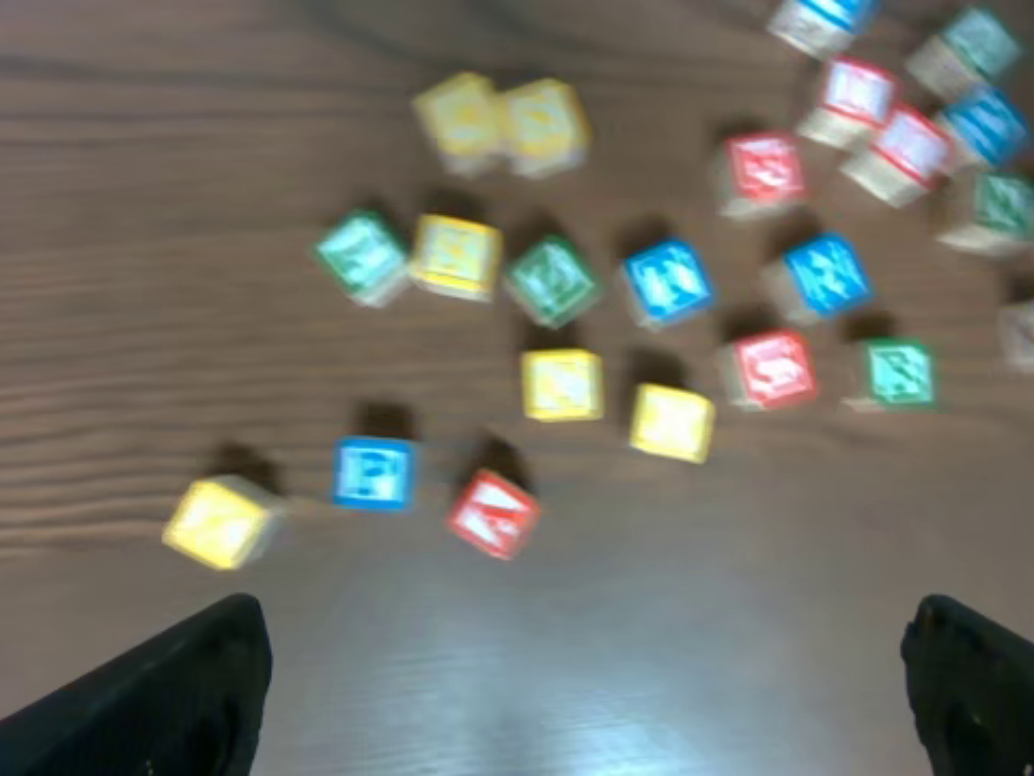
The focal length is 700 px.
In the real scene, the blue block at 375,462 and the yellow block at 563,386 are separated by 9.0 centimetres, point to point.
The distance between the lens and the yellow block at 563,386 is 32.2 centimetres.
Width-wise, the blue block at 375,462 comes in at 3.4 centimetres.
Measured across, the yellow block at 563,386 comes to 3.5 centimetres.
